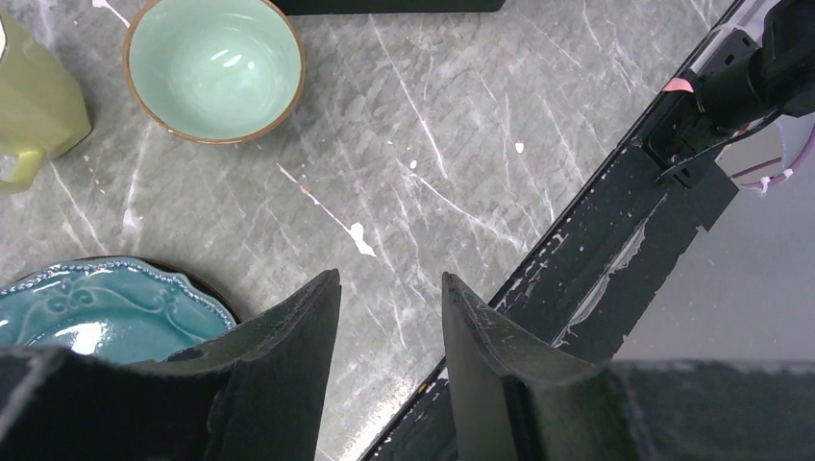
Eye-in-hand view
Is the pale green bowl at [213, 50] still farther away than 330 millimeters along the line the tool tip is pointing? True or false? False.
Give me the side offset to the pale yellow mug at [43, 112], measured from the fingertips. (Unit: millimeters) 228 millimeters to the left.
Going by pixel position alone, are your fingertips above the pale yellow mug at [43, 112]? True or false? False.
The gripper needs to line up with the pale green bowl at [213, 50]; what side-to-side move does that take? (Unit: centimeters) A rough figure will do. 15 centimeters to the left.
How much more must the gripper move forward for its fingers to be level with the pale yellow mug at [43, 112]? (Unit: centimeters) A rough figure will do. 14 centimeters.
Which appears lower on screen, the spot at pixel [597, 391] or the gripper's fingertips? The spot at pixel [597, 391].
